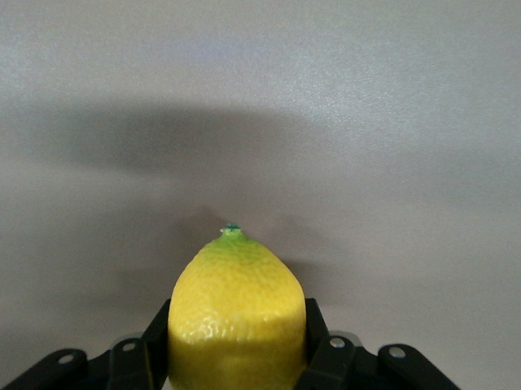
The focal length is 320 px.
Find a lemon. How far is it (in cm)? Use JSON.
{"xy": [238, 312], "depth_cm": 11.6}
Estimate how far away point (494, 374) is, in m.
0.194
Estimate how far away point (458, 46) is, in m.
0.148
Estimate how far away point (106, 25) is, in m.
0.146
